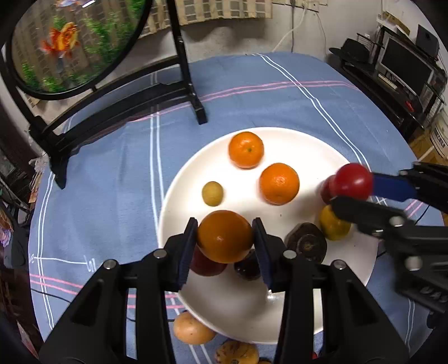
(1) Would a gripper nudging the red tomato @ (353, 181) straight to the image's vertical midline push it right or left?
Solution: left
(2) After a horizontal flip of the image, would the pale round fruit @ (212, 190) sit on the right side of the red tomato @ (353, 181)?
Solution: yes
